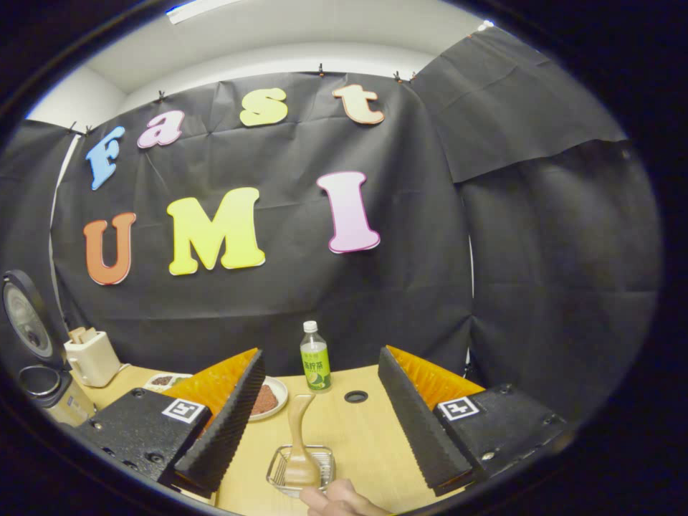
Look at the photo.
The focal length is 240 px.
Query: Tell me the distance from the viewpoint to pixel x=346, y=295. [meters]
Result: 0.732
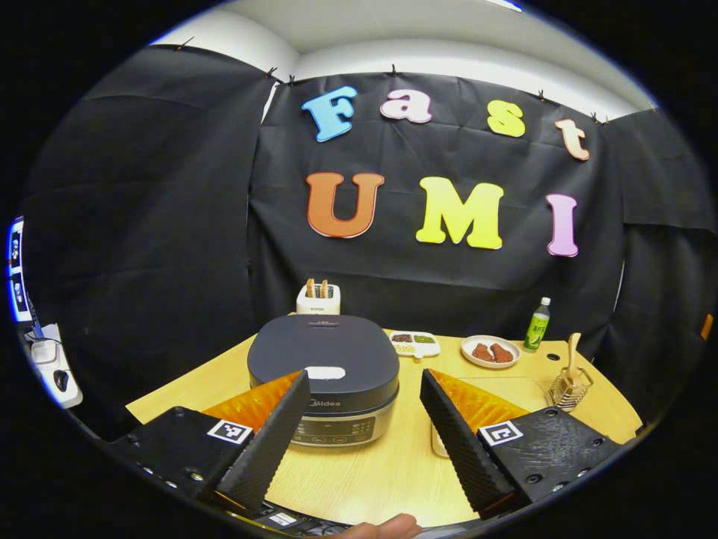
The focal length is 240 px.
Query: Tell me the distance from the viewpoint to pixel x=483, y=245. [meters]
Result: 0.809
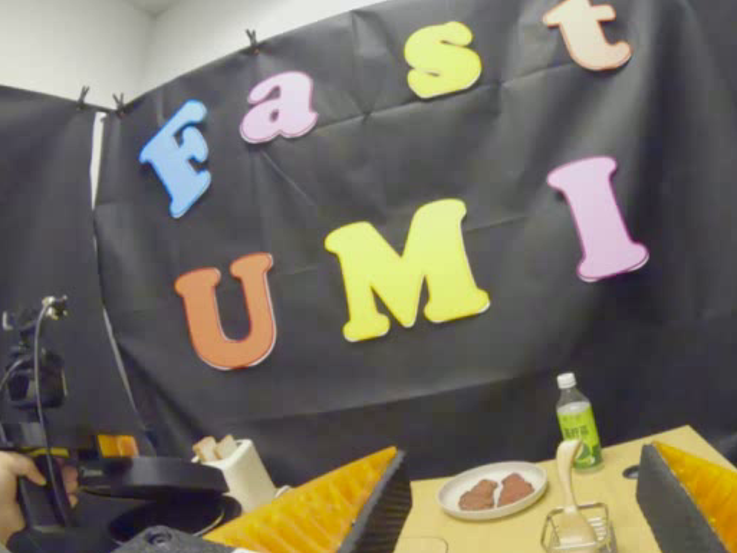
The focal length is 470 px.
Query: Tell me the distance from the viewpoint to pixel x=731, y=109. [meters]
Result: 0.789
